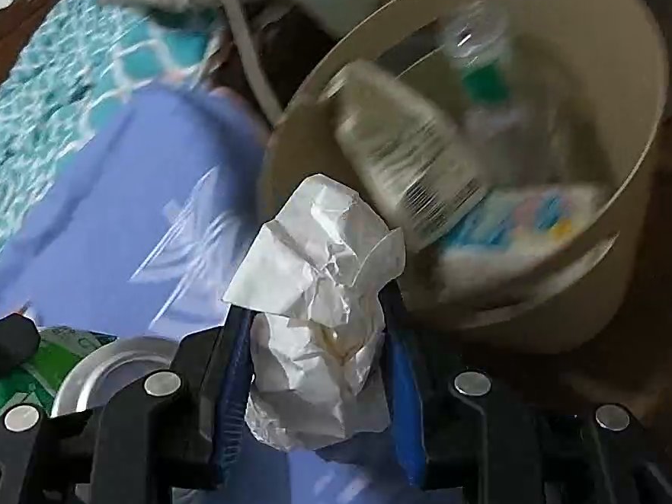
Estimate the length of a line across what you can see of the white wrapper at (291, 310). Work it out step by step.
Actual span ≈ 3.2 cm
Edges: (242, 306), (383, 320)
Span in the image = sqrt((383 - 242)^2 + (320 - 306)^2) = 142 px
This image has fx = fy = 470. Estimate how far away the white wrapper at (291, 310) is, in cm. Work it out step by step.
Depth = focal length * actual span / span in the image = 470 * 3.2 / 142 = 10.6 cm
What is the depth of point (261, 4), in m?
0.644
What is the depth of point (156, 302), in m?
0.254
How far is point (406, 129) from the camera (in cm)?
27.4
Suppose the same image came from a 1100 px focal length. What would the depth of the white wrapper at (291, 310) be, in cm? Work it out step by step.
Depth = focal length * actual span / span in the image = 1100 * 3.2 / 142 = 24.8 cm
